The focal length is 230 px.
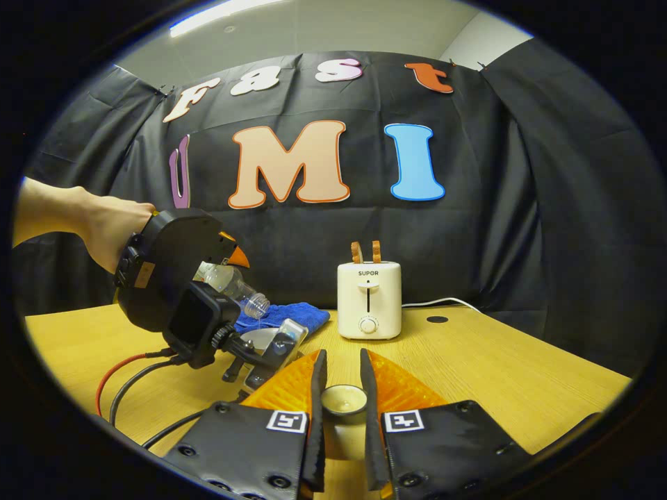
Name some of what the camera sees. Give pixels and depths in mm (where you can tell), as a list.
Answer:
- table (491, 375): 201 mm
- lid (343, 399): 93 mm
- cup (344, 433)

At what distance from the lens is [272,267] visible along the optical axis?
0.67 m

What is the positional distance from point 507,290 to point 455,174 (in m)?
0.47

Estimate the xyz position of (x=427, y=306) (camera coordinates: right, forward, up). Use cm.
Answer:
(29.9, 63.6, -20.4)

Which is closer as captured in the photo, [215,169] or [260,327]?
[260,327]

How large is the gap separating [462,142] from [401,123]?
8.75 inches

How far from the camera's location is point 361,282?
407 mm

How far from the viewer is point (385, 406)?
7.0 centimetres

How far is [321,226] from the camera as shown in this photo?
0.65 meters

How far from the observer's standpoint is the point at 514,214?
52.0cm

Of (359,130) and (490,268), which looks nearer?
(490,268)

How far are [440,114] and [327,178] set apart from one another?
521 mm

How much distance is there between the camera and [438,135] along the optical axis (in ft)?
1.96

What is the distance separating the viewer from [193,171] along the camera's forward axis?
0.66m

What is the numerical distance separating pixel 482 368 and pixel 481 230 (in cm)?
50.3

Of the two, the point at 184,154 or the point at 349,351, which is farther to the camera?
the point at 184,154

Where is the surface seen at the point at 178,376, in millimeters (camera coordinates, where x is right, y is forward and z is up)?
(-240, 220, -212)

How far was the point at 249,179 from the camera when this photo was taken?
24.83 inches
